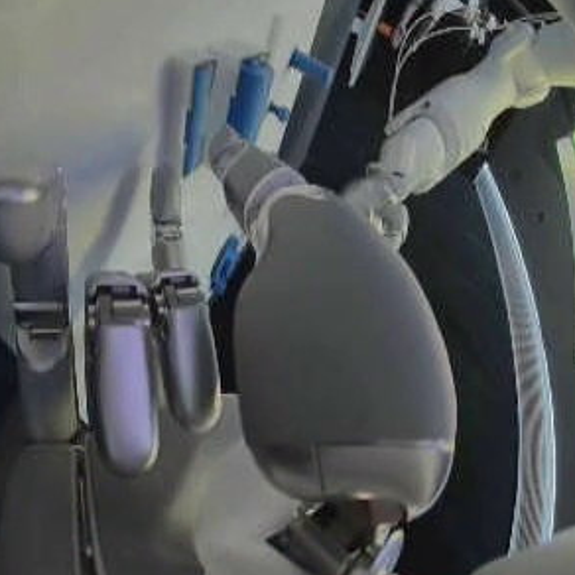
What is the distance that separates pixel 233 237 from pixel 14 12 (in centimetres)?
34.2

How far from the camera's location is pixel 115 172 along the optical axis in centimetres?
10.2

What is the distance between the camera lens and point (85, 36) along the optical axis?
54mm

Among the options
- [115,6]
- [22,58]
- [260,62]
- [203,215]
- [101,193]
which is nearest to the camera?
[22,58]

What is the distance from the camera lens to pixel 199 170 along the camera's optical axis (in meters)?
0.18

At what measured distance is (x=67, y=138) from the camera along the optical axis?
0.223ft

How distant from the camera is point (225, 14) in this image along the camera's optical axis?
117mm

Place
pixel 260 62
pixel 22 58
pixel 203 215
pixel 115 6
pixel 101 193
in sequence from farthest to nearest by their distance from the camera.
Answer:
pixel 203 215
pixel 260 62
pixel 101 193
pixel 115 6
pixel 22 58

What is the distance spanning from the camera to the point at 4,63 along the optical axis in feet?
0.11

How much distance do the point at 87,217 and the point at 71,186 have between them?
19mm

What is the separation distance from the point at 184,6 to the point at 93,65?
0.05 metres

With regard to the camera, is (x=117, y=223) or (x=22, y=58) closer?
(x=22, y=58)

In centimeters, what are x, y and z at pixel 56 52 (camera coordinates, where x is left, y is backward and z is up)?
(7.0, -4.7, 5.9)

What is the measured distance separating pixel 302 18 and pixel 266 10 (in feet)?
0.33

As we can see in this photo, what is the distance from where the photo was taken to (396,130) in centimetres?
41.3

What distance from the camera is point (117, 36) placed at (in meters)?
0.07

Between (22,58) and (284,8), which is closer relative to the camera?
(22,58)

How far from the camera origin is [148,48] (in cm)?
8.3

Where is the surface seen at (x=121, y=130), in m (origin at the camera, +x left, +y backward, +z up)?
(0.072, -0.092, 0.056)

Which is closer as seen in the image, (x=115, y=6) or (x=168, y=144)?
(x=115, y=6)

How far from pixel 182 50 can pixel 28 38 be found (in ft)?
0.26

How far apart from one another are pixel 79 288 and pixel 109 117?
75 millimetres

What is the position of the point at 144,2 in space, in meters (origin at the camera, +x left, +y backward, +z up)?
(0.051, -0.068, 0.090)
